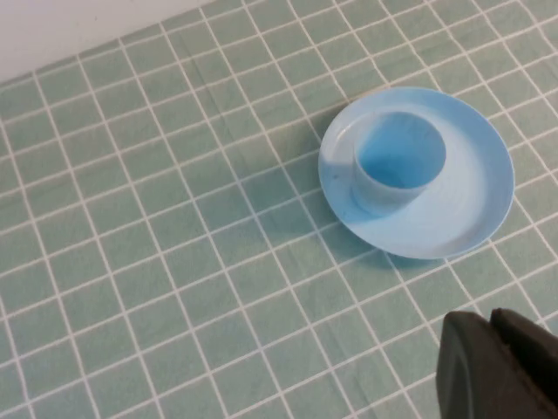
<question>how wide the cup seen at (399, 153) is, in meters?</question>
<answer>About 0.095 meters.</answer>
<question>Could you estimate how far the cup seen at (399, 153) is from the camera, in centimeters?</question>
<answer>About 49.2 centimeters.</answer>
